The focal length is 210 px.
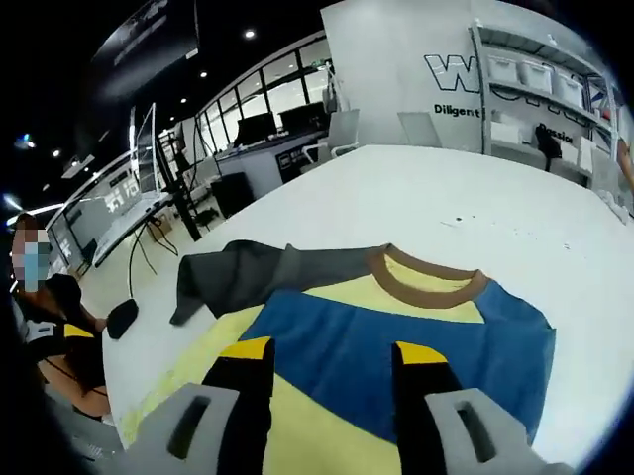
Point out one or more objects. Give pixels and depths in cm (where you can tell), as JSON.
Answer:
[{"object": "brown collar", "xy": [423, 285], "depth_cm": 20.6}, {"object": "dark grey sleeve", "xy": [258, 272], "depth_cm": 27.5}, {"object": "shirt", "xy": [297, 435]}, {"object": "bare desk", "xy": [475, 199], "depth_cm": 33.8}, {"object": "garment", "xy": [396, 336], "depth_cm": 16.6}]

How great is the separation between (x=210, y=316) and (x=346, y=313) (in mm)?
176

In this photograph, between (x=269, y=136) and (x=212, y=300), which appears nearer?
(x=212, y=300)

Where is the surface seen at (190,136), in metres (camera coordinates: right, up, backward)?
(-3.996, 3.251, -4.432)

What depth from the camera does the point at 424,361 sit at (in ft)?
0.258

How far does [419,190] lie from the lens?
405mm

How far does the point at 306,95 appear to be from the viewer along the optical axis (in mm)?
2868

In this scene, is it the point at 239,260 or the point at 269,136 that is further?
the point at 269,136

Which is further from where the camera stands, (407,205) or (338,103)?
(338,103)

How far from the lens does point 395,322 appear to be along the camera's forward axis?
0.588 ft

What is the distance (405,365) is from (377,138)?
2563mm

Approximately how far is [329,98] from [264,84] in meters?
2.341

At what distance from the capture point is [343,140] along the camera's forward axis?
5.835 feet

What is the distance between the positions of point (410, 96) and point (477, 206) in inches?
88.62

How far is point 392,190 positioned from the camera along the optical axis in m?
0.423

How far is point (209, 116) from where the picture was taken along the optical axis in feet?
14.424

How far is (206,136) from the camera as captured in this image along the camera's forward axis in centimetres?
486.7

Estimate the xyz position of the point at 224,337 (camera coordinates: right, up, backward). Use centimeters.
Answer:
(-11.6, -10.0, -19.6)
